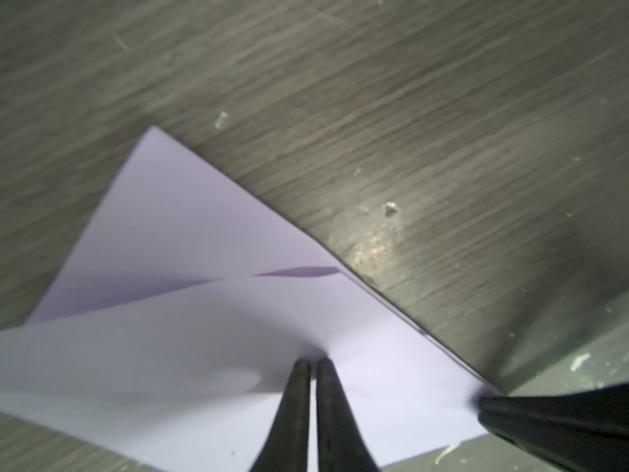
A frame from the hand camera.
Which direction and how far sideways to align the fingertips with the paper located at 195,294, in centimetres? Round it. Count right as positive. -3
